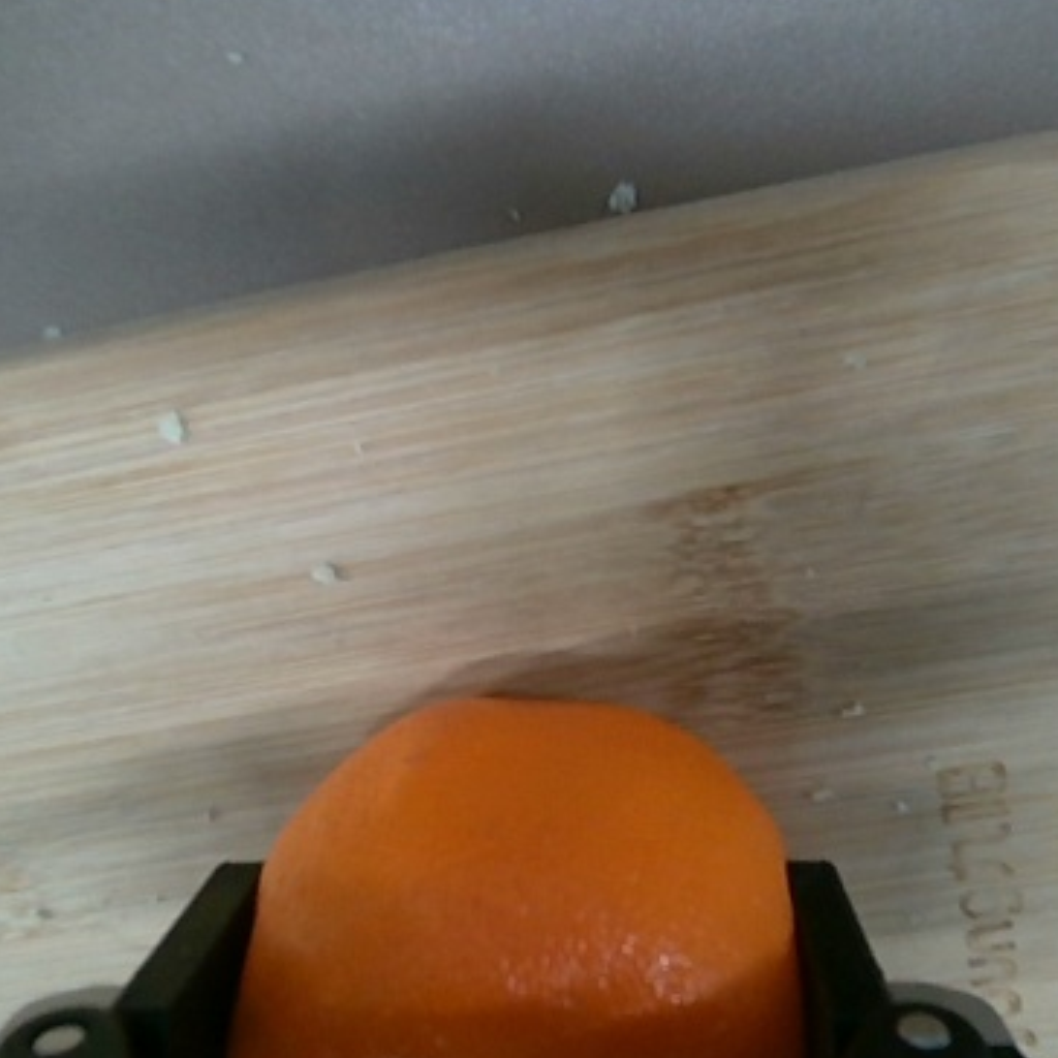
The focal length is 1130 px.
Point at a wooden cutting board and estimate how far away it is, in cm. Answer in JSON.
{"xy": [765, 466], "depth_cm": 14.4}
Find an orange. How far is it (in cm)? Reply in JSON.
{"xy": [524, 931], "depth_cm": 11.4}
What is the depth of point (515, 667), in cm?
15.5
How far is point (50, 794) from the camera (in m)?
0.17
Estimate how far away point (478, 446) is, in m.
0.14
